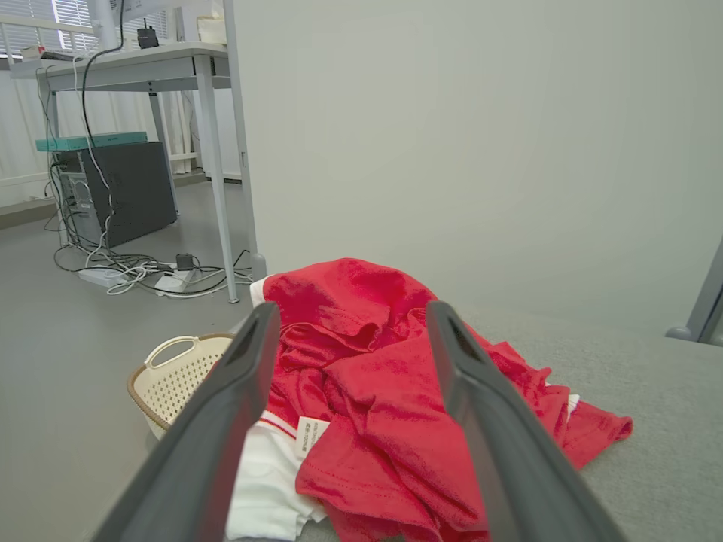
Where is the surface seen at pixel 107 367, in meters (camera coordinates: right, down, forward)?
(-0.660, 0.251, 0.937)

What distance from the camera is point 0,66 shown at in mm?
2003

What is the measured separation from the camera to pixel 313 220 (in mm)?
898

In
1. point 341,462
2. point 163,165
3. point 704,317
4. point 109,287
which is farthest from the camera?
point 163,165

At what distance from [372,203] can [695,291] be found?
0.630 meters

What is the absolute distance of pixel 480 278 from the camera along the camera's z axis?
0.790 metres

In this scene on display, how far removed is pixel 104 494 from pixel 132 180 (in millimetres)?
1601

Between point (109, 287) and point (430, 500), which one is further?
point (109, 287)

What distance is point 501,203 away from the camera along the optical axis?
722mm

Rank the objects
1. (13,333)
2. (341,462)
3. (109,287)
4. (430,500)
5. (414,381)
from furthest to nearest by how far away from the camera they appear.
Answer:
1. (109,287)
2. (13,333)
3. (414,381)
4. (341,462)
5. (430,500)

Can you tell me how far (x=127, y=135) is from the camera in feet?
5.825

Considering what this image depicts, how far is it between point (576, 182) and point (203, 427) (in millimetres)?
748

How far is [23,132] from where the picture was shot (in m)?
2.177

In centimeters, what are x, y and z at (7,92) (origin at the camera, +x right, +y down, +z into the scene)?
(-203.1, -102.9, 205.9)

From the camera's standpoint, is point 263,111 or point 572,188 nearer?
point 572,188

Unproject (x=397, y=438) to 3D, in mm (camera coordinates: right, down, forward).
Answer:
(20, 90, 195)

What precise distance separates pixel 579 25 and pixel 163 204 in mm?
2063

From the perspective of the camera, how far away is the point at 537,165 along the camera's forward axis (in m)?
0.676

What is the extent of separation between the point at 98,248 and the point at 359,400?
187.4cm

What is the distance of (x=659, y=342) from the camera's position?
1.307 ft

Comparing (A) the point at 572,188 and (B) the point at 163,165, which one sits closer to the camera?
(A) the point at 572,188

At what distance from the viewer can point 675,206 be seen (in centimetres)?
61.4
